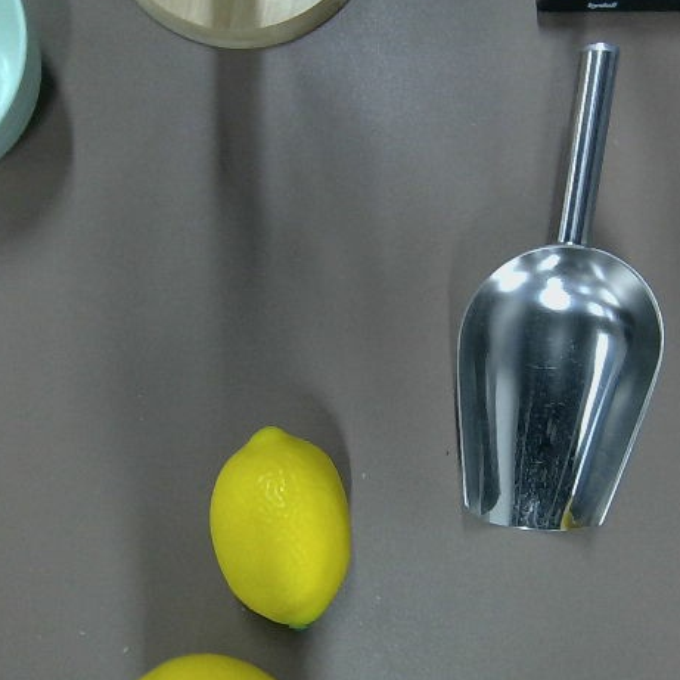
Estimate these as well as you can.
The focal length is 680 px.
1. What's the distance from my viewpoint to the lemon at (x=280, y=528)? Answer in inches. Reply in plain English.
The depth of the lemon at (x=280, y=528) is 11.8 in.
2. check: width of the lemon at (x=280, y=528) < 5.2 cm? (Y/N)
N
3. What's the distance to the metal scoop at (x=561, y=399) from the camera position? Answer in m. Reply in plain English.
Relative to the camera, the metal scoop at (x=561, y=399) sits at a depth of 0.333 m.
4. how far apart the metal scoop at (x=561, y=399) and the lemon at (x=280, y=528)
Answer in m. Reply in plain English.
The actual distance between the metal scoop at (x=561, y=399) and the lemon at (x=280, y=528) is close to 0.146 m.
